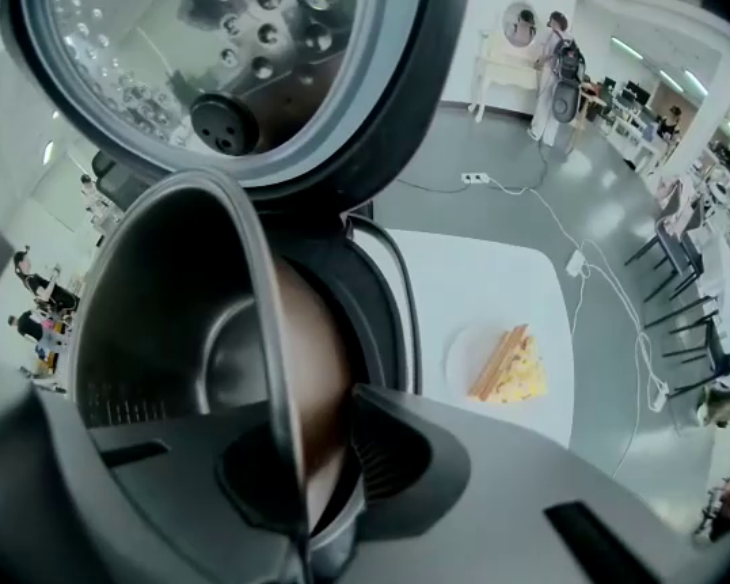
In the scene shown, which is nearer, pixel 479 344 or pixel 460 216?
pixel 479 344

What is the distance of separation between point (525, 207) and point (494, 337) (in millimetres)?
1660

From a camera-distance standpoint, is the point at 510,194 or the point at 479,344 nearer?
the point at 479,344

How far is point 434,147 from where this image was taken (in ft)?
5.683

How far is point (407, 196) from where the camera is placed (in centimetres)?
150.2

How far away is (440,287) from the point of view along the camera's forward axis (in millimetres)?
333

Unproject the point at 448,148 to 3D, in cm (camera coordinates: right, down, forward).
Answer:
(84.0, -140.8, 170.3)

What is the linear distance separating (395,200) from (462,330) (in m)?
1.432

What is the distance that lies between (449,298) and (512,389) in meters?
0.165

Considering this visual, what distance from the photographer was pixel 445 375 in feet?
0.901

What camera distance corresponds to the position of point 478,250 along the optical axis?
1.142 ft

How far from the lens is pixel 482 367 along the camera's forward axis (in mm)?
270

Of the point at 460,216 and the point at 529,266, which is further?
the point at 460,216

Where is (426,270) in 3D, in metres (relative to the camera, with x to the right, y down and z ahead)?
(0.108, -0.036, 0.348)

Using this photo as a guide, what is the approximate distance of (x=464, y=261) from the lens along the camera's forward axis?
0.344 metres

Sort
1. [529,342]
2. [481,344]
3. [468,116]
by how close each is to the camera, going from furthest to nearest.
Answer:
[468,116] → [481,344] → [529,342]

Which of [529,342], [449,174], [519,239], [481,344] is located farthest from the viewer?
[449,174]

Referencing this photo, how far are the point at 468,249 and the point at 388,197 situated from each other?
1343 millimetres

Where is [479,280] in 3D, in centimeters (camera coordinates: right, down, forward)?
(19.6, -1.9, 32.6)

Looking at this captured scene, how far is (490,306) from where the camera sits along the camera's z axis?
30.6 cm

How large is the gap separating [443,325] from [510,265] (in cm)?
17.5

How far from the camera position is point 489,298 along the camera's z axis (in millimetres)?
311
